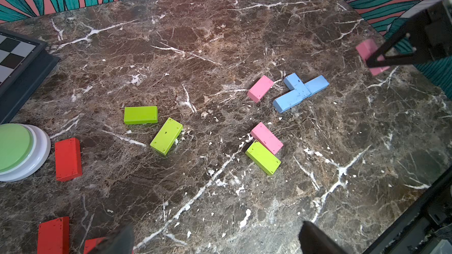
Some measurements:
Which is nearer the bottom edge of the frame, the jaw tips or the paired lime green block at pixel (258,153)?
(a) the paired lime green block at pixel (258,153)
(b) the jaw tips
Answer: b
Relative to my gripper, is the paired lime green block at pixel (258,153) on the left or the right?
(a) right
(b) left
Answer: a
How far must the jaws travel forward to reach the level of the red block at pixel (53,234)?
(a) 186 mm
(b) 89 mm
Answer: b
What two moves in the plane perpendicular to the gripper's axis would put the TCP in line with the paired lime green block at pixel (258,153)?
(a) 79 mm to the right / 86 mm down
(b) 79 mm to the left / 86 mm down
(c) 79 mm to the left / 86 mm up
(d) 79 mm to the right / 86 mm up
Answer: a
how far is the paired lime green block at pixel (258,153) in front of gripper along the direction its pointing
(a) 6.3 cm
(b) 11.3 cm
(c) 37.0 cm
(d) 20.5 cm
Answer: d
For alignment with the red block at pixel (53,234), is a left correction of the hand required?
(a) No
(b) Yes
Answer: b
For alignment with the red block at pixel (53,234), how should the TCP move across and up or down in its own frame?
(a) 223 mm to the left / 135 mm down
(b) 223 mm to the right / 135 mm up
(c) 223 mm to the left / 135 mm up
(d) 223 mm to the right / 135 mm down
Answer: a
